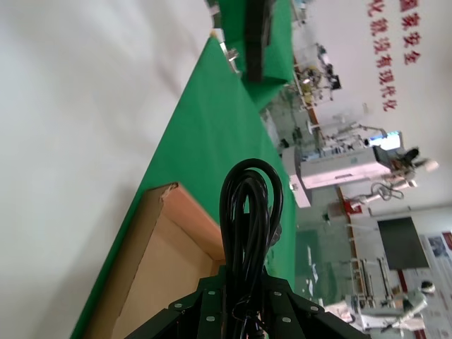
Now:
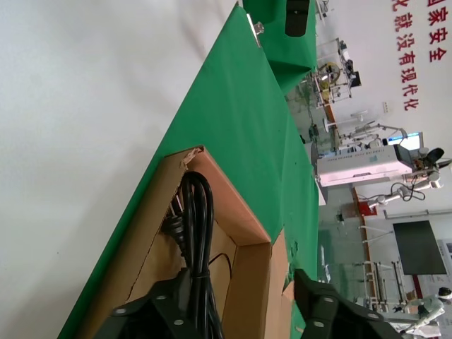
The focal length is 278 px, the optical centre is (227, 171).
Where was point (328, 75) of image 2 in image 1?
[309, 79]
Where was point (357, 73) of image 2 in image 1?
[337, 76]
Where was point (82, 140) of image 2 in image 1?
[77, 189]
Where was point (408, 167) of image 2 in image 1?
[386, 167]
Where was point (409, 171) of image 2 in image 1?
[388, 172]
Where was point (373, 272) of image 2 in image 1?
[360, 269]
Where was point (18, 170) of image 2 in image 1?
[29, 222]
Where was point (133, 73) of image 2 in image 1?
[117, 123]
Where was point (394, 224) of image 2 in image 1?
[378, 222]
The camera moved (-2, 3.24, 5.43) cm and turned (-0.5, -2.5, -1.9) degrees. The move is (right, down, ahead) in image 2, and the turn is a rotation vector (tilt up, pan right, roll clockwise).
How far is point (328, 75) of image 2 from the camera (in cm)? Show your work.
Same point in image 1: (309, 79)
Lens distortion: small
Corrected for the turn = (309, 79) rotated by (0.5, 2.5, 1.9) degrees = (326, 78)
Disparity in y = 78 - 75 = 3 px, too small to triangulate
Estimated depth ~ 509.8 cm
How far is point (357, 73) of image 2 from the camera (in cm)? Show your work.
Same point in image 1: (337, 76)
Lens distortion: small
Corrected for the turn = (337, 76) rotated by (0.5, 2.5, 1.9) degrees = (355, 75)
Disparity in x = 355 - 357 = -2 px, too small to triangulate
Estimated depth ~ 498.8 cm
